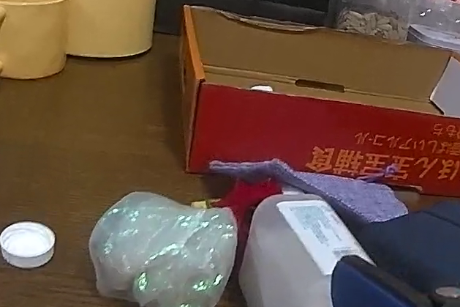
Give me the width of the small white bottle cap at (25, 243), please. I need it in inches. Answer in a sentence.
My estimate is 1.2 inches.

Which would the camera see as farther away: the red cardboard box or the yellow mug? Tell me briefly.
Farther: the yellow mug

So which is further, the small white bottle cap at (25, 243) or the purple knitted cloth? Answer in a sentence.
My answer is the purple knitted cloth.

